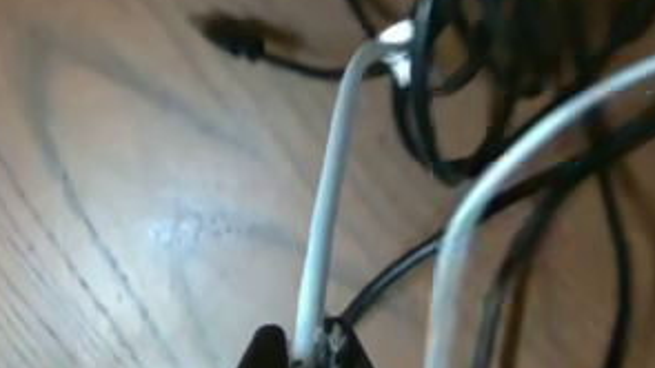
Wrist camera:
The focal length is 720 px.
Q: Measure pixel [520, 1] to pixel [274, 147], straight line. (in meters) Format: JSON
A: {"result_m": 0.100}
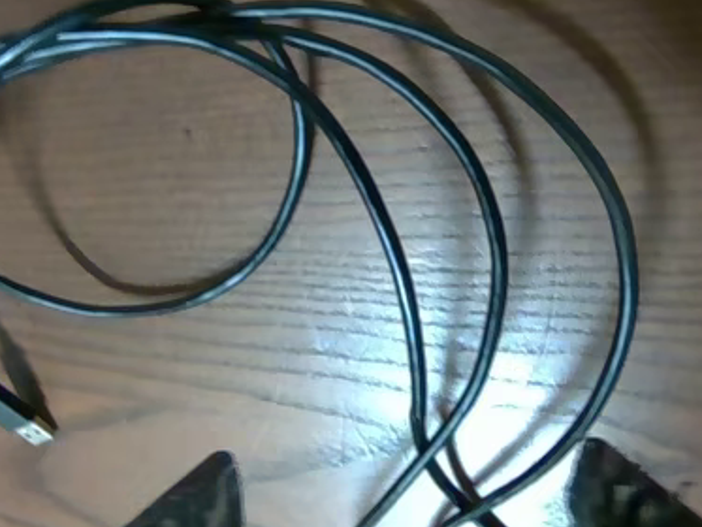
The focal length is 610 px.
Q: Measure pixel [411, 501] to the plug located at [4, 411], straight line. (in meters) Format: JSON
A: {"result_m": 0.175}
